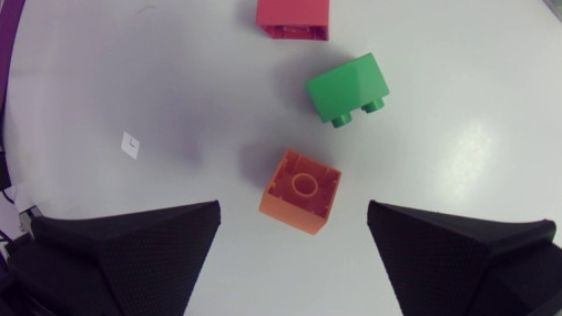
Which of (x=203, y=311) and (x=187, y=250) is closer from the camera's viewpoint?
(x=187, y=250)

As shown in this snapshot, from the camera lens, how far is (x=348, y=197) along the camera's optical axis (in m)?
0.142

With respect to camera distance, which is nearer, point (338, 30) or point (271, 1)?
point (271, 1)

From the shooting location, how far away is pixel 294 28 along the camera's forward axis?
0.112 m

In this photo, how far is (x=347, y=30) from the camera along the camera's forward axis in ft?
0.389

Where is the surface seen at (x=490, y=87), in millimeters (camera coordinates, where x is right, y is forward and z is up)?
(124, 107, 41)

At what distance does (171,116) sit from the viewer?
0.498 ft

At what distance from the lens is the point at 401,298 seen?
0.071 meters

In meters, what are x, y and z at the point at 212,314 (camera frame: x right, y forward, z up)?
(-0.065, 0.196, -0.145)

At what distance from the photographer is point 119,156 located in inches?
6.74

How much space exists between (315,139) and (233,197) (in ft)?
0.209

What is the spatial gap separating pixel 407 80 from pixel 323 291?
15.1 centimetres

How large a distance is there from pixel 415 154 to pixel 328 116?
0.063m

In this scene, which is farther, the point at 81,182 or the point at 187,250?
the point at 81,182

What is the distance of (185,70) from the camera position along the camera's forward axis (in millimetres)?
142

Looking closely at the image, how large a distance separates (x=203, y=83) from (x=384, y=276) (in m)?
0.174

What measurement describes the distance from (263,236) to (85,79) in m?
0.197

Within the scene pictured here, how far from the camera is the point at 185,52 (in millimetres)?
139

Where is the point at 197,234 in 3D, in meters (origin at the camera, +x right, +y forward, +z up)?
(-0.031, 0.087, -0.028)

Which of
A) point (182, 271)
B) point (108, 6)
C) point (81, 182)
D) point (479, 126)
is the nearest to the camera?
point (182, 271)

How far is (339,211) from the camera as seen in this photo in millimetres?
145

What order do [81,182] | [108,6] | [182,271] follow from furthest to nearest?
[81,182], [108,6], [182,271]

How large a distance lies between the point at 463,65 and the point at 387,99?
53 millimetres
